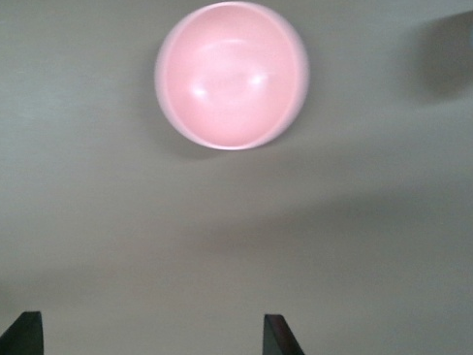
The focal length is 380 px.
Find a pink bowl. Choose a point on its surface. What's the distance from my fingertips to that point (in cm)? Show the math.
Where the fingertips would meet: pixel (157, 322), depth ≈ 16.4 cm
Pink bowl: pixel (231, 75), depth ≈ 39.3 cm
Ahead = object depth − fingertip depth = 39.3 − 16.4 = 22.9 cm
Right of the fingertips ≈ 6.3 cm
Down from the fingertips ≈ -17.6 cm
Distance = √(ahead² + right² + down²) = √(22.9² + 6.3² + (-17.6)²) = 29.6 cm
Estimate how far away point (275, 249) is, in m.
0.434
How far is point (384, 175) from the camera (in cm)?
41.1
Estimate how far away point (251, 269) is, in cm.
44.0
